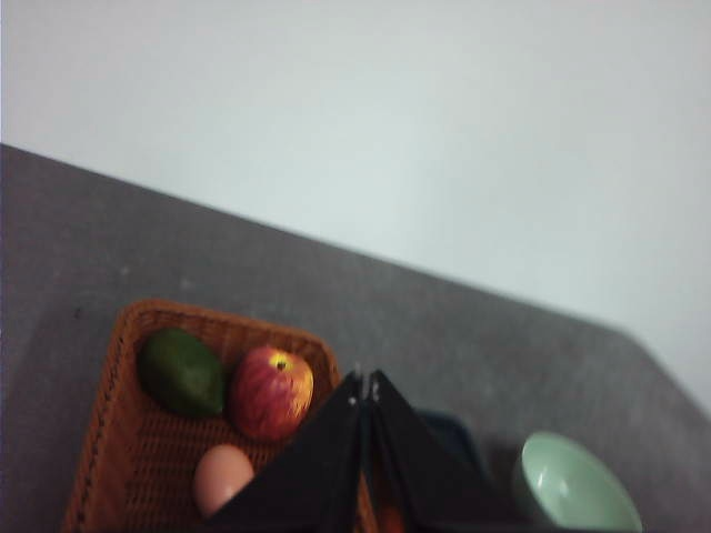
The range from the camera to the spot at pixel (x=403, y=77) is 28 inches.
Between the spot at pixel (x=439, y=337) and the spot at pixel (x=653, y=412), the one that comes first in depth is the spot at pixel (x=439, y=337).
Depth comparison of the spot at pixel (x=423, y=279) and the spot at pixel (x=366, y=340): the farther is the spot at pixel (x=423, y=279).
